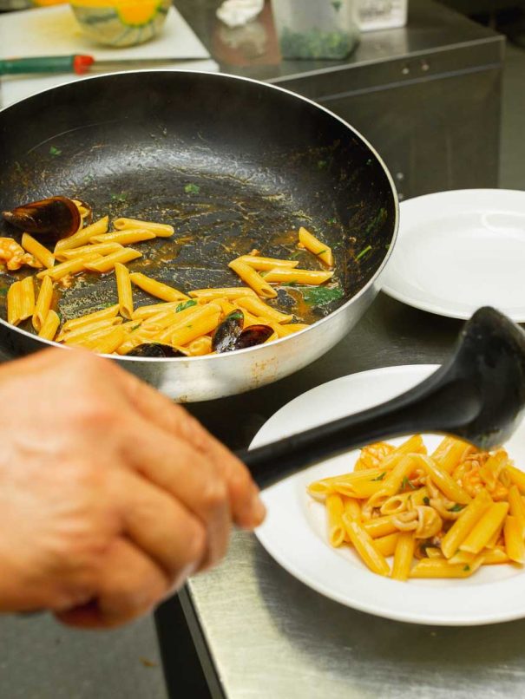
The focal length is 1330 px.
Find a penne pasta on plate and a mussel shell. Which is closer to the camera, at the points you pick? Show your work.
Penne pasta on plate: pixel (427, 510), depth ~ 103.3 cm
Mussel shell: pixel (154, 350), depth ~ 114.5 cm
Depths: 103.3 < 114.5
Closer to the camera: penne pasta on plate
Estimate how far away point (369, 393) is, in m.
1.145
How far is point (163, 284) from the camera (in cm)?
127.4
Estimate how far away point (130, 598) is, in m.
0.776
